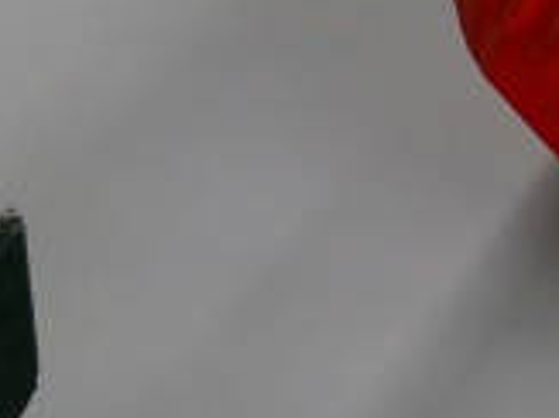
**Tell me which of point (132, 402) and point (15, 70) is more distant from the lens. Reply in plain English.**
Point (15, 70), it's more distant.

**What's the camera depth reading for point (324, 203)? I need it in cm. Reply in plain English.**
It's roughly 24.3 centimeters from the lens.

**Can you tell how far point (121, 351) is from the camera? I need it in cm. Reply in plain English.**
It's roughly 22.0 centimeters from the lens.

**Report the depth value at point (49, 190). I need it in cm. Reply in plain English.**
Approximately 25.2 centimeters.

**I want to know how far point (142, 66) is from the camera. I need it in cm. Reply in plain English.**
Close to 27.9 centimeters.

